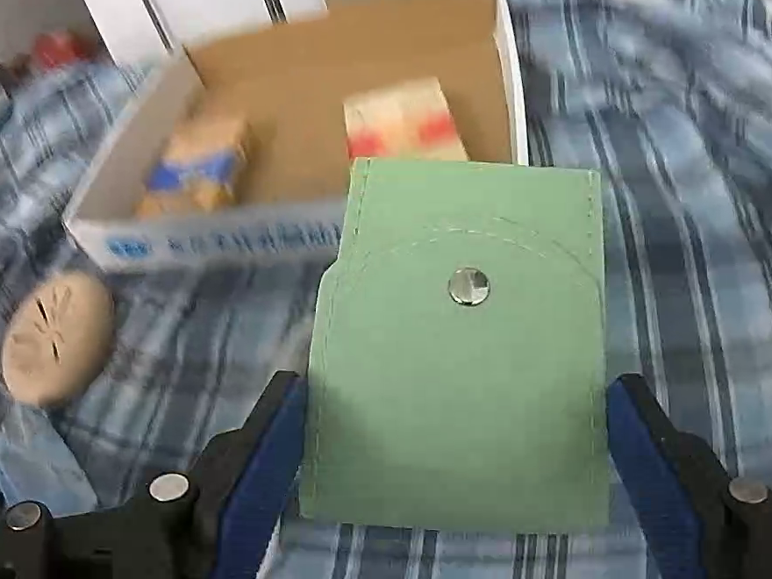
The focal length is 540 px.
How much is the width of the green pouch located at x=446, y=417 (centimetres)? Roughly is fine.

Around 7cm across.

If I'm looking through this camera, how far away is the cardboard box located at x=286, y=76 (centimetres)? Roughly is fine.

It's about 37cm away.

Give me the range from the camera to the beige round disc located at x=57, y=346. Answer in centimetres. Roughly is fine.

Somewhere near 22cm.

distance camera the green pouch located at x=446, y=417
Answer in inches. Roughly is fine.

Its depth is about 5in.

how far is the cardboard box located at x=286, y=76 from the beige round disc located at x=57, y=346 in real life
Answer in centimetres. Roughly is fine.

About 25cm.

